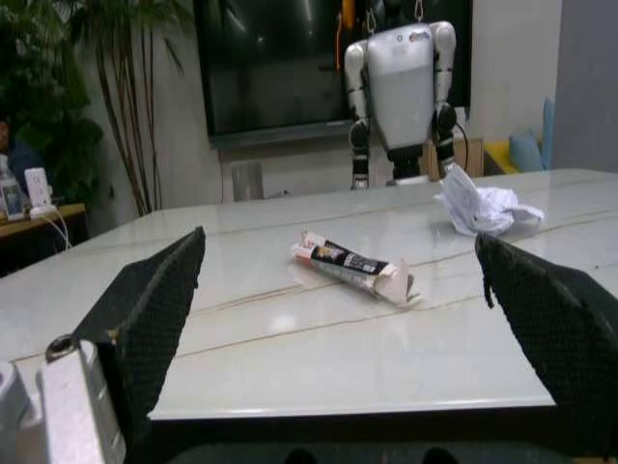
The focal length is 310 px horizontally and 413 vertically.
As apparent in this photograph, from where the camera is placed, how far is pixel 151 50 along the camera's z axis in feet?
7.36

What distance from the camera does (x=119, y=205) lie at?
2.70 meters

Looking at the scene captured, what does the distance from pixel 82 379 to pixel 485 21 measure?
2.74 metres

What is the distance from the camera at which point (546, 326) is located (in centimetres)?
8.6

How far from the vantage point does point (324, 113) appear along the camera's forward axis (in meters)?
2.34

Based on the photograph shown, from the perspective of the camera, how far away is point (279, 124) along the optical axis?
236.8 cm

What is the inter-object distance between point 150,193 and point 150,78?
669 mm

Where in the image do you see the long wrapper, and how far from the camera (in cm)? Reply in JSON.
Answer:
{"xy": [352, 267], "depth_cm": 36.2}

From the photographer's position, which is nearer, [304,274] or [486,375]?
[486,375]

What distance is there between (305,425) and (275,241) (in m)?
0.37

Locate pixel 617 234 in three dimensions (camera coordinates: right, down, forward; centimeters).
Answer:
(43.1, 0.3, 43.0)

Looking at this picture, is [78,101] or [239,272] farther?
[78,101]

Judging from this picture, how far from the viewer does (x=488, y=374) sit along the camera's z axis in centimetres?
22.5

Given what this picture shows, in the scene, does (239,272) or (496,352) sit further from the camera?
(239,272)

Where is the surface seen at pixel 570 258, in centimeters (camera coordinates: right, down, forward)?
(31.6, 2.4, 37.1)

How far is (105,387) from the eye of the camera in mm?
69

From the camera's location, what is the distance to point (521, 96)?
225.2 centimetres

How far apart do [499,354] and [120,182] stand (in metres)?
3.02
